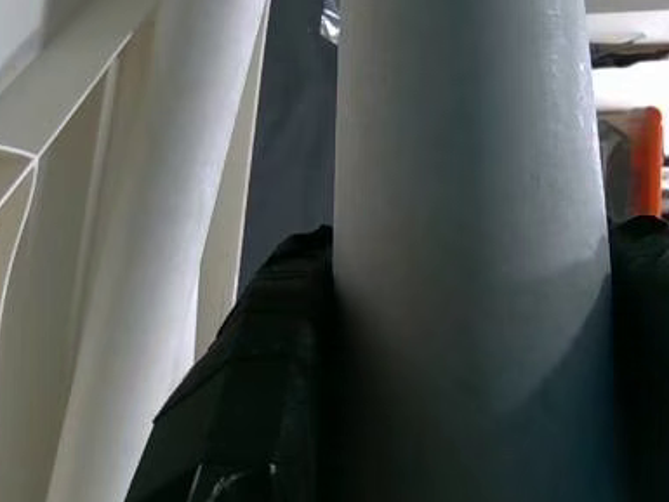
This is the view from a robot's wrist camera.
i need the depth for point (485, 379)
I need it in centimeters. about 7.2 centimeters
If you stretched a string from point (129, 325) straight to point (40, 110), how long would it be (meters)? about 0.073 meters
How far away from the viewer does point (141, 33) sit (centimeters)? about 23.6 centimeters
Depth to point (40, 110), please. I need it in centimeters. about 22.1 centimeters
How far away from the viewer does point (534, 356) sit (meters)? about 0.073 meters
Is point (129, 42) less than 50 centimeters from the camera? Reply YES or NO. YES
